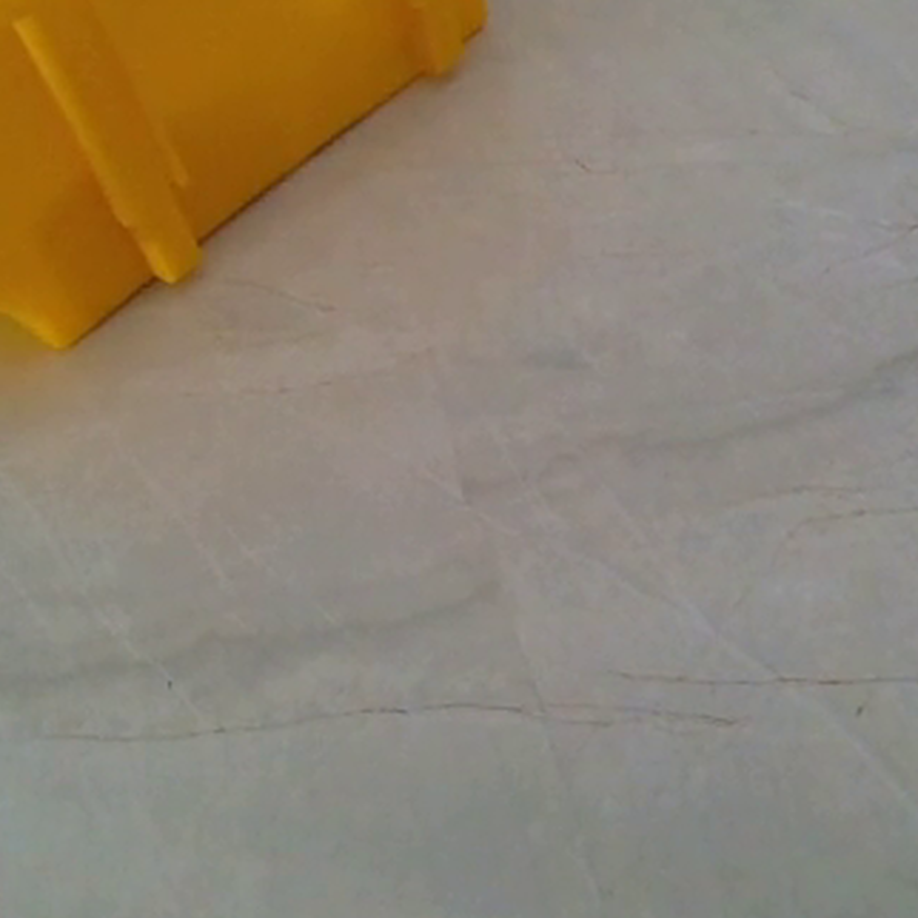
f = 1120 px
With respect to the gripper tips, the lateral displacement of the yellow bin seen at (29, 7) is 8.9 cm to the left.
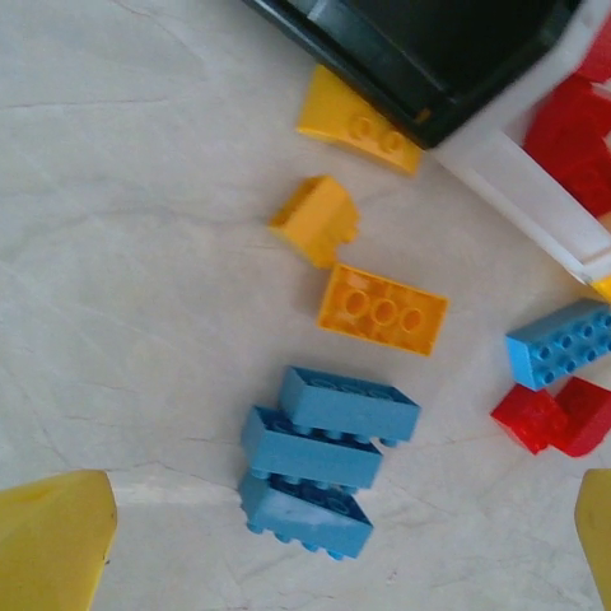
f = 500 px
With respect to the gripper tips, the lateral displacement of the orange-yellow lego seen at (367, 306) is 1.2 cm to the right.
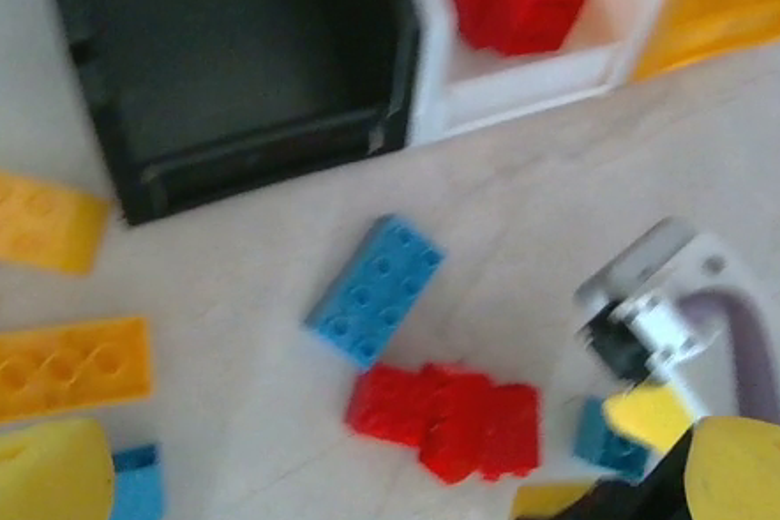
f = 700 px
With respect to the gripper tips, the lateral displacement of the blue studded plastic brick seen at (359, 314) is 1.5 cm to the left.
